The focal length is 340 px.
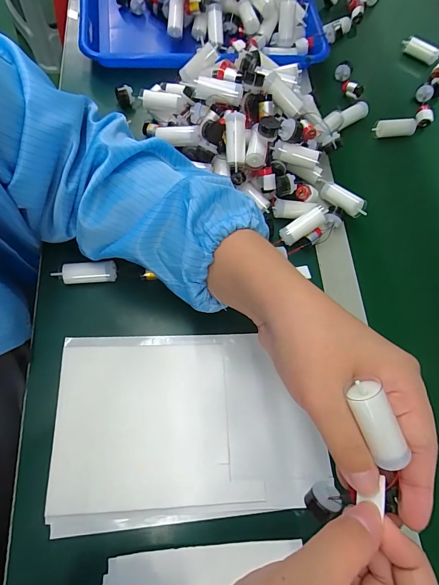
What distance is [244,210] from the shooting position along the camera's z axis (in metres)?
0.244

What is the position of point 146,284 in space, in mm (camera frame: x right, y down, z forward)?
(-75, -8, 341)

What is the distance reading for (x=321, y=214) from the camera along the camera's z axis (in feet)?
1.182

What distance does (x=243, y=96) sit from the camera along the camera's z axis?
363mm

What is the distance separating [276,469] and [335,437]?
125mm

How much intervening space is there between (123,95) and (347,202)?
305 mm

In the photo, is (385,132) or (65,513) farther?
(385,132)

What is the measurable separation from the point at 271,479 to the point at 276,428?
41mm

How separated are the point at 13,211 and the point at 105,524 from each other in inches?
10.14

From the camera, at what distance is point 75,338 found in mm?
319

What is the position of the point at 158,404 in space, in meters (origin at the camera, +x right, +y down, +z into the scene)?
(-0.056, 0.103, 0.310)

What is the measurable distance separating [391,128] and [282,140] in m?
0.199

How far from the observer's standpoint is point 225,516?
28.1 centimetres

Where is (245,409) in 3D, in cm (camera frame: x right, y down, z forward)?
(2.4, 10.8, 30.8)

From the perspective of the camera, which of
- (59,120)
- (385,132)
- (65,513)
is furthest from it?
(385,132)

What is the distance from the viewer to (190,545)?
26.8cm

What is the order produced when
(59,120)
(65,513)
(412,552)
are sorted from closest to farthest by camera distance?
1. (412,552)
2. (59,120)
3. (65,513)

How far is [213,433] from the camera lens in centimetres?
30.3

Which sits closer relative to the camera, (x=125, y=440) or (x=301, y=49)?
(x=125, y=440)

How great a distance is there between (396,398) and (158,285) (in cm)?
23.1

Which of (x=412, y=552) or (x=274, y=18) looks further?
(x=274, y=18)

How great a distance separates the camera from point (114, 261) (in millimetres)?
333

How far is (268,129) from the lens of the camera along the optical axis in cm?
33.8
